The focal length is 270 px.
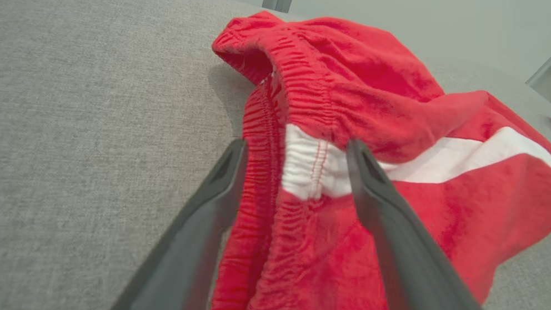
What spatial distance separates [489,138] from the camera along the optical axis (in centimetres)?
17.4

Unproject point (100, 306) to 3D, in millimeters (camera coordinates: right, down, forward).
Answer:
(-62, 54, 101)

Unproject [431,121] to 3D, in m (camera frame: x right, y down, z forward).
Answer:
(0.078, -0.017, 0.128)

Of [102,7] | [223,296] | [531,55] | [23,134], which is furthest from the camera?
[531,55]

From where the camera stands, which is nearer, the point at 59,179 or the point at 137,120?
the point at 59,179

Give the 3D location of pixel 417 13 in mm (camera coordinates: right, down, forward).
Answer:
(387, -383, 675)

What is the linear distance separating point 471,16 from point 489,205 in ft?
2.742

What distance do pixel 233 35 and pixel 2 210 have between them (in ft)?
0.461

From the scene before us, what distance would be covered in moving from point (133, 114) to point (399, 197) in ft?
0.464

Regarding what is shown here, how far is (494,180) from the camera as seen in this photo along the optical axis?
0.469 feet

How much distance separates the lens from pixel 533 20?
0.722 m

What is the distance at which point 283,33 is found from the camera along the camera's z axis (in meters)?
0.121

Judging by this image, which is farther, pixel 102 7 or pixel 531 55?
pixel 531 55

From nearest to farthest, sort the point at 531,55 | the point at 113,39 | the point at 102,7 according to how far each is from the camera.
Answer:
the point at 113,39
the point at 102,7
the point at 531,55

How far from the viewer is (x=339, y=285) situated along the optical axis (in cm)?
11.1

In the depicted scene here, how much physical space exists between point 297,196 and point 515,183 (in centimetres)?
13.6

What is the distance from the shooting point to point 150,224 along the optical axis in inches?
4.77

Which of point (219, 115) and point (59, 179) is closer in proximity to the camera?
point (59, 179)

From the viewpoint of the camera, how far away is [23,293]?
0.097 m

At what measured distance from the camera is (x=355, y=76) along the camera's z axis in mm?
128

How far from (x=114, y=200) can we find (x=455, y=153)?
19.2 cm

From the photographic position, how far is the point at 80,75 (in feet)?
0.524

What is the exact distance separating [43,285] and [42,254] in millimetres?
11
